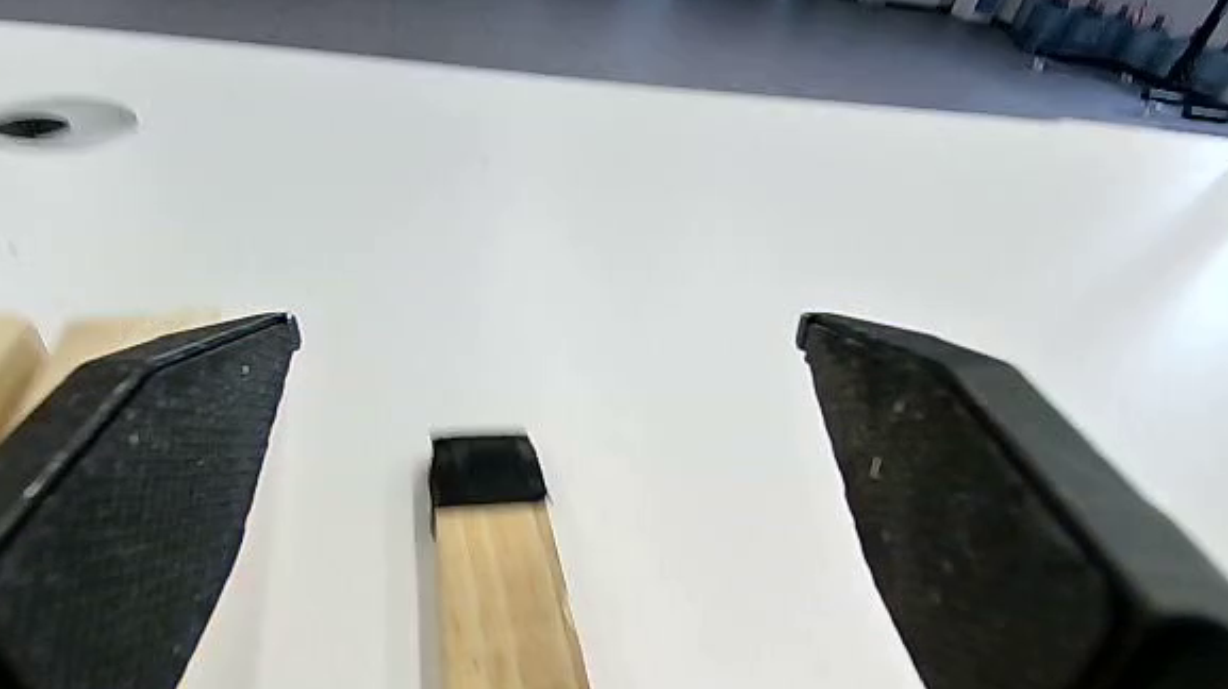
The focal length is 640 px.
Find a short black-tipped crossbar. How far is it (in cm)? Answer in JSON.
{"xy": [496, 594], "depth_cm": 12.9}
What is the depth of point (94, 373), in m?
0.07
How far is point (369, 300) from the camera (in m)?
0.22
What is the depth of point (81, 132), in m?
0.28
